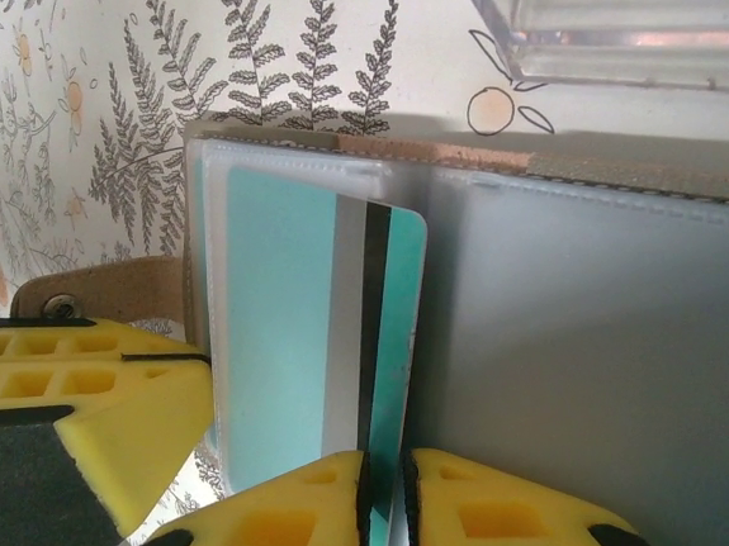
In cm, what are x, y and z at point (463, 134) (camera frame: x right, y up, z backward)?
(1.7, 2.4, -8.5)

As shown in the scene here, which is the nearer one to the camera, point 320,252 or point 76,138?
point 320,252

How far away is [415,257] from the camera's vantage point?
85 millimetres

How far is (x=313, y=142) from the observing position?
0.361 ft

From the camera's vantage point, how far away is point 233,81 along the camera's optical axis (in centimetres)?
12.7

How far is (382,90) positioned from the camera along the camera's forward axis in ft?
0.314

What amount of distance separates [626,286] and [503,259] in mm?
19

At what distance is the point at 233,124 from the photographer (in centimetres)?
12.9

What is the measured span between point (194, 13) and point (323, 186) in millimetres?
73

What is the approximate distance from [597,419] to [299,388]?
0.207 ft

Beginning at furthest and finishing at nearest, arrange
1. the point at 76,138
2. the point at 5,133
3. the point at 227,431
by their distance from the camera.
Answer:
the point at 5,133 → the point at 76,138 → the point at 227,431

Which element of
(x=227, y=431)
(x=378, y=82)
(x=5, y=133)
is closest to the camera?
(x=378, y=82)

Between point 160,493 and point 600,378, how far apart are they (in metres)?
0.104

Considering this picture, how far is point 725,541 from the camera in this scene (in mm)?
64

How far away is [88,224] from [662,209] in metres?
0.209

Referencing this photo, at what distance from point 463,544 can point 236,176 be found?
92 millimetres

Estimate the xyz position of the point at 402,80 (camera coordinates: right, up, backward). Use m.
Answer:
(0.007, 0.036, -0.092)

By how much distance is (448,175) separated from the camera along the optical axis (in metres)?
0.086

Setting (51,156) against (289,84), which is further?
(51,156)

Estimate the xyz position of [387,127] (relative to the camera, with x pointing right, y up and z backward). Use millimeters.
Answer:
(4, 28, -96)

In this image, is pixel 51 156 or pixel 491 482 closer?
pixel 491 482

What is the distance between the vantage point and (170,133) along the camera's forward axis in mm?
151

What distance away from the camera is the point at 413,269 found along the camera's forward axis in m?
0.085
